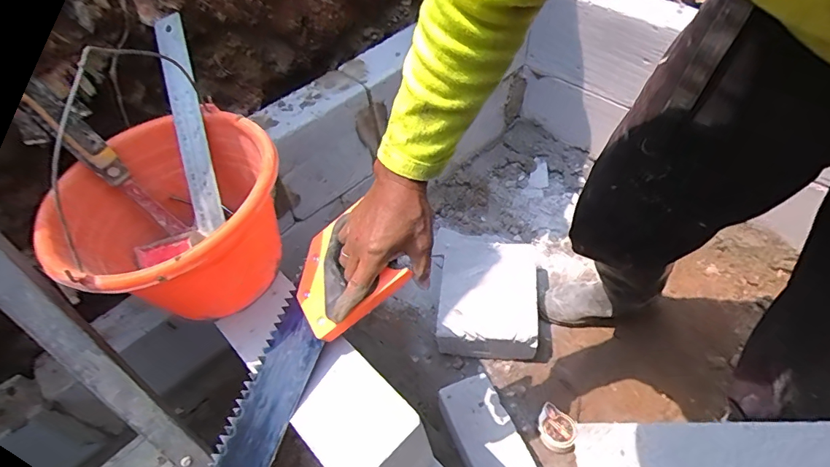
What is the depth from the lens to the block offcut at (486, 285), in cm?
99.4
